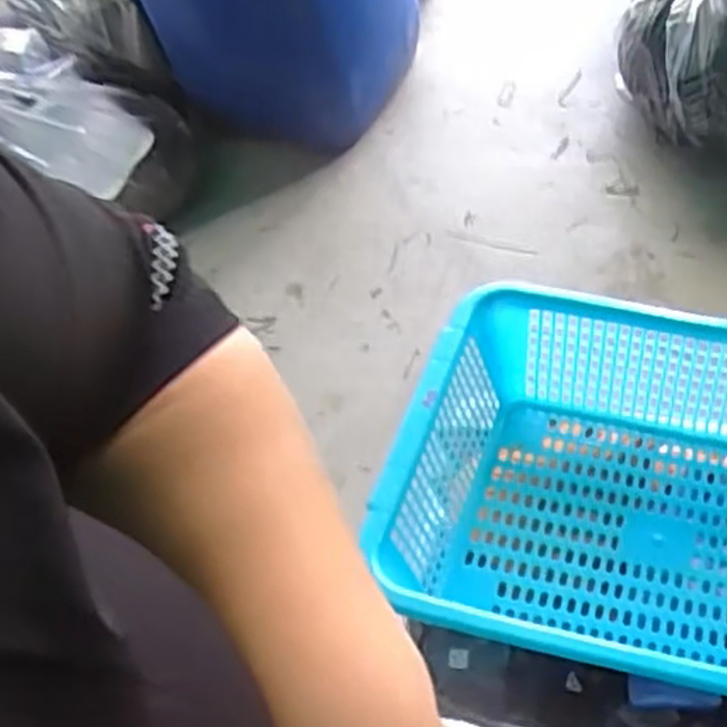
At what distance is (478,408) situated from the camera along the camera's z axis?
2.417ft

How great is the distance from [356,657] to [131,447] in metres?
0.096

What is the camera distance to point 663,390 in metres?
0.714

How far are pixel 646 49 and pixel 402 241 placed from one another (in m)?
0.401

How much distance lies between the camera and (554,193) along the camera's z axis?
1192 mm

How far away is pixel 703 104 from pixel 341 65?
475mm

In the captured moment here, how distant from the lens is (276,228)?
130.6 cm

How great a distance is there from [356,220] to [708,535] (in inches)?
27.79

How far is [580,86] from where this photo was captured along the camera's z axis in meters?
1.289

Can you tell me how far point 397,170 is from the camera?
1.256 metres

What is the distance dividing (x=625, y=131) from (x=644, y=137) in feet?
0.105

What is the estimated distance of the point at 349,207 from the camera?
1.257 metres

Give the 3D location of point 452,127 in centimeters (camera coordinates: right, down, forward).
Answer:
(13.5, -33.1, 129.9)

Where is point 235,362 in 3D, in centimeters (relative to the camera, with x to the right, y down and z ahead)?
(-4.0, 0.0, 33.0)

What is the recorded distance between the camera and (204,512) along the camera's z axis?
29.8 centimetres

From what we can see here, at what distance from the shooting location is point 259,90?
129.5 centimetres

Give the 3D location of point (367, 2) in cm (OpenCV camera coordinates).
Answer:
(1.8, -45.6, 120.5)

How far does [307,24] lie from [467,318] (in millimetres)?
617
